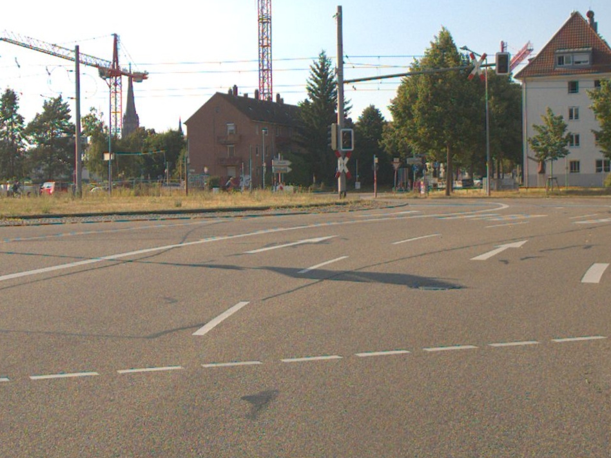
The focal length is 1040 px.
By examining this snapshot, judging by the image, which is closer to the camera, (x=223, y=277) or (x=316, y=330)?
(x=316, y=330)

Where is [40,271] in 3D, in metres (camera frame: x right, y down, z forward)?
(-4.16, 0.64, 16.19)

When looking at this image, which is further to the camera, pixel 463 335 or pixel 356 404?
pixel 463 335

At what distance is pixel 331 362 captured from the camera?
867cm

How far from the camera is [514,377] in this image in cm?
813

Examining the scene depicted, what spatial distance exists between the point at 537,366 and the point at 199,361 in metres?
2.74

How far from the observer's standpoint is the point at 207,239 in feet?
76.6

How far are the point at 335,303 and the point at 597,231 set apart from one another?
1420 cm

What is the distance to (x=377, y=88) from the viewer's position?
53368 mm

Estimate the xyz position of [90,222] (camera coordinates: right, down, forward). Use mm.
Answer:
(-6185, -171, 29683)

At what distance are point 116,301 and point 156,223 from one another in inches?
664

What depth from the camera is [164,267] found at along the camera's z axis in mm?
17128

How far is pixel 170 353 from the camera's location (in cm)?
899

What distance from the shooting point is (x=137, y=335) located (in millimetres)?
9999

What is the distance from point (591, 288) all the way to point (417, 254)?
543 centimetres

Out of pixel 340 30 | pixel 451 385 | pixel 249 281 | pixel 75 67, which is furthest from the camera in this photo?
pixel 75 67

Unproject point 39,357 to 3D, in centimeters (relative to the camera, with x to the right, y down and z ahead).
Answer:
(-223, 103, 871)

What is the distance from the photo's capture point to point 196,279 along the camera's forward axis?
15067 mm

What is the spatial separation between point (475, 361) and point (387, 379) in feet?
3.63

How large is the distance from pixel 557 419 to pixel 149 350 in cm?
384

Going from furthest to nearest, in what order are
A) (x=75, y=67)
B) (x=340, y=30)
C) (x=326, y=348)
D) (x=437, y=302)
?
(x=75, y=67), (x=340, y=30), (x=437, y=302), (x=326, y=348)

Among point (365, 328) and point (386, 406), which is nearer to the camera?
point (386, 406)

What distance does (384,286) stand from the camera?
14.2m
